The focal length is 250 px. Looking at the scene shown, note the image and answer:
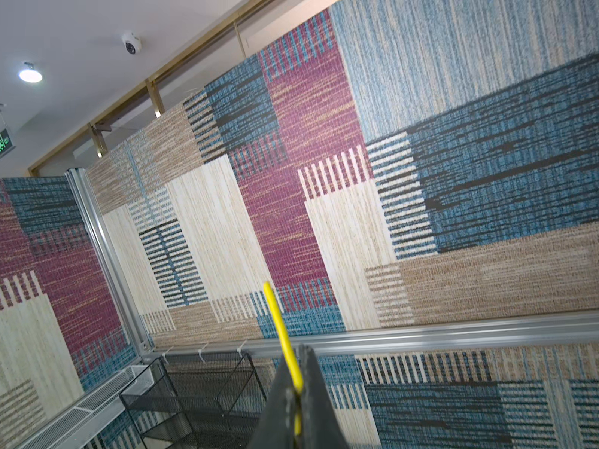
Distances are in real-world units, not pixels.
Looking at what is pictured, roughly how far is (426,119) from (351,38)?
0.177 meters

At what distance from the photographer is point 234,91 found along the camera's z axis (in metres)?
0.501

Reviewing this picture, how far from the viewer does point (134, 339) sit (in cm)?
77.0

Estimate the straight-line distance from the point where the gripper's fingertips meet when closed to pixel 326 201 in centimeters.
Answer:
41.6

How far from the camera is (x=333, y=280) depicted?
1.761 ft

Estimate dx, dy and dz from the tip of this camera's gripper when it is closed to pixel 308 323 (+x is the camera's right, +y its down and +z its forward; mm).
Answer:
(22, 165, 490)

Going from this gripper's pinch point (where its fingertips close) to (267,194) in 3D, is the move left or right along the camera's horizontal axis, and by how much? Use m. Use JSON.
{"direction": "left", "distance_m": 0.067}

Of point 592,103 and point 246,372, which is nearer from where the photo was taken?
point 592,103

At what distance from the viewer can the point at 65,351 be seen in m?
0.631

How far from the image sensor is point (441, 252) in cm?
45.5

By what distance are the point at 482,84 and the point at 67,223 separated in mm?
985

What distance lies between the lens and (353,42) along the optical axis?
0.417 meters

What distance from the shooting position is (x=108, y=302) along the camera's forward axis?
743mm

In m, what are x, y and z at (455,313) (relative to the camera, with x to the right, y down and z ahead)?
(0.291, 0.155, 0.474)

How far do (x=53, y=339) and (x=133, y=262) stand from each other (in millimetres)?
231

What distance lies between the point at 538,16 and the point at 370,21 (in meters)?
0.225

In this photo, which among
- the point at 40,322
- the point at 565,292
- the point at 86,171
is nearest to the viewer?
the point at 565,292

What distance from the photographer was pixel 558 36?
345 millimetres

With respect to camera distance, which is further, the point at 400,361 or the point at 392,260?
the point at 400,361

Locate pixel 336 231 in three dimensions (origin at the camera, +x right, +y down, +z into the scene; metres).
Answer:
(0.074, 0.014, 0.505)

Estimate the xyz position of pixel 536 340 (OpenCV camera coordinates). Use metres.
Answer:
(0.358, 0.164, 0.385)

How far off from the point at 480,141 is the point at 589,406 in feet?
1.521

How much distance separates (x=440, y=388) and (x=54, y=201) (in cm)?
102.9

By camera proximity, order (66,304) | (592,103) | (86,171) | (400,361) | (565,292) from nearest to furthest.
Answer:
1. (592,103)
2. (565,292)
3. (400,361)
4. (66,304)
5. (86,171)

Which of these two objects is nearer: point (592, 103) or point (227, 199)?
point (592, 103)

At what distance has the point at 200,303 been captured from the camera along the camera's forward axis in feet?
2.227

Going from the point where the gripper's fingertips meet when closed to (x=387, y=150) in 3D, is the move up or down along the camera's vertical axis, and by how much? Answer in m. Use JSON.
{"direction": "up", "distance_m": 0.171}
